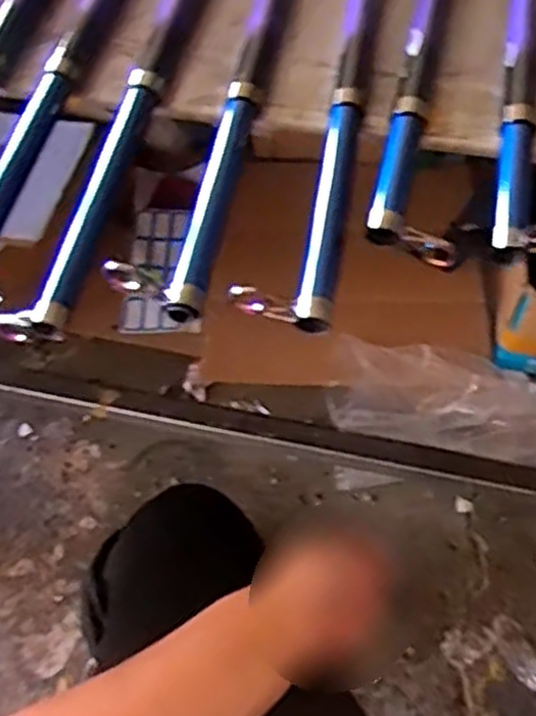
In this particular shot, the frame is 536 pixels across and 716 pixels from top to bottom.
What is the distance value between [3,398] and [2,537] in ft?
0.73

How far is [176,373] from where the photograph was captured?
1317mm

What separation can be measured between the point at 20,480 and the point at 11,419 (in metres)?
0.10

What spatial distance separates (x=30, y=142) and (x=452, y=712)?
908mm

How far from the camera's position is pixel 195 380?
124.9 centimetres

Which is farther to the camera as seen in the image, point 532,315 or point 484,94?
point 532,315

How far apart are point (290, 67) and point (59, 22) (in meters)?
0.15

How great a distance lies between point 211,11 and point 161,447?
0.83 m

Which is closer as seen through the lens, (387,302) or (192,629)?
(192,629)

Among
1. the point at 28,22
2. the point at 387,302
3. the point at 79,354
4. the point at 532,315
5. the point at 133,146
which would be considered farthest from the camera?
the point at 79,354

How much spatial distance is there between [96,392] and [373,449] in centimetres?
37.7

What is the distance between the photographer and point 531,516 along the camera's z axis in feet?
3.70

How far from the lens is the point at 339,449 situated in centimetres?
103.1

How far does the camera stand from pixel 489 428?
1.04 metres

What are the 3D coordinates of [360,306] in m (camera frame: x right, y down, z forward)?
(0.141, -0.079, 1.160)

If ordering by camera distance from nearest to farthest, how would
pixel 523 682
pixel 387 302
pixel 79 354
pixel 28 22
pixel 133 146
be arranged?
1. pixel 133 146
2. pixel 28 22
3. pixel 523 682
4. pixel 387 302
5. pixel 79 354

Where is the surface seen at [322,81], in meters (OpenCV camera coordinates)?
(0.031, -0.161, 0.430)

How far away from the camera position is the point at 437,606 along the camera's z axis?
109.6 cm

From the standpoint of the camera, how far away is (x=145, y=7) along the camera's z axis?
1.552 ft

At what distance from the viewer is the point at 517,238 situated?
13.91 inches

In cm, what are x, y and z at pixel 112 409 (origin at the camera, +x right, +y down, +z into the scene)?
(-20.9, 6.6, 104.7)

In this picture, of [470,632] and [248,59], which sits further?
[470,632]

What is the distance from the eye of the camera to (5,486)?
120.7 centimetres
